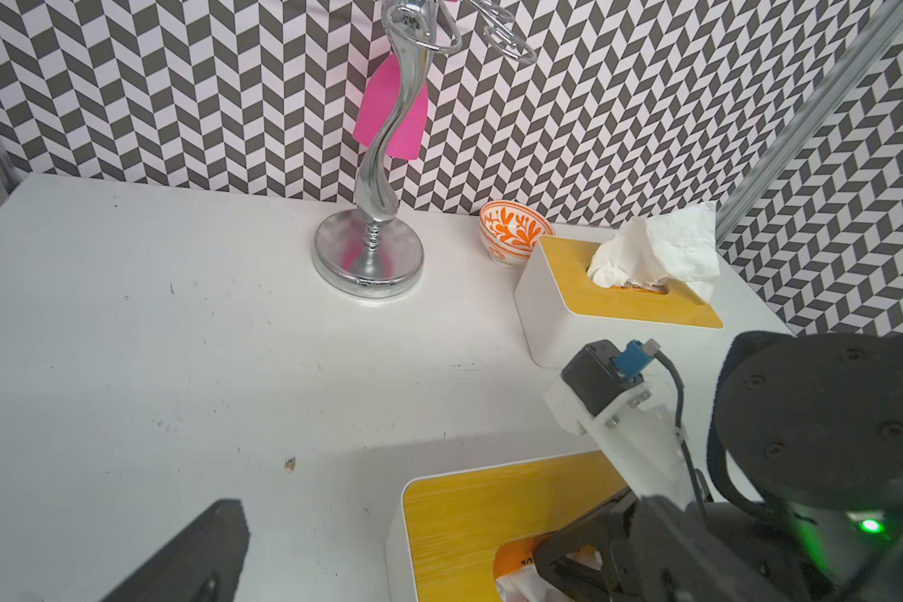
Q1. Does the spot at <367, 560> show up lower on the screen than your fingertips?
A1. yes

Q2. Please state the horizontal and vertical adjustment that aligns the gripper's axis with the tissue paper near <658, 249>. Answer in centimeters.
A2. right by 25.3; down by 8.2

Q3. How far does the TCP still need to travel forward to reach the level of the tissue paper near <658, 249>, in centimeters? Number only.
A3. 34.0

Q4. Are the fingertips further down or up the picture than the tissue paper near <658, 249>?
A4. down

